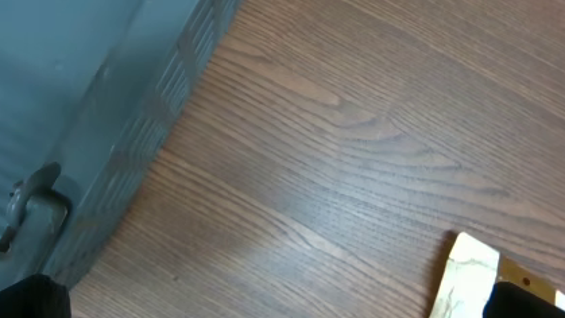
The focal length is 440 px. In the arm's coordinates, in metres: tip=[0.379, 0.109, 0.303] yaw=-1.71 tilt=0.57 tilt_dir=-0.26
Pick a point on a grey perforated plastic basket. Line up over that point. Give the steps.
Grey perforated plastic basket: pixel (35, 12)
Where the gripper would land: (244, 219)
Error right in the image ≈ -0.191 m
Error up in the image ≈ 0.182 m
Image right, in the arm's axes = (cos(yaw), sin(yaw)) = (cos(-1.71), sin(-1.71)) = (-0.139, -0.990)
Image up, in the arm's axes = (-sin(yaw), cos(yaw)) = (0.990, -0.139)
Move = error right × image right + error up × image up = -0.191 × (-0.139, -0.990) + 0.182 × (0.990, -0.139) = (0.207, 0.164) m
Target = tip + move = (0.379, 0.109) + (0.207, 0.164) = (0.586, 0.273) m
Distance to move = √(0.207² + 0.164²) = 0.264 m
Already lined up (within 0.02 m)? 0.264 ≥ 0.02, so no
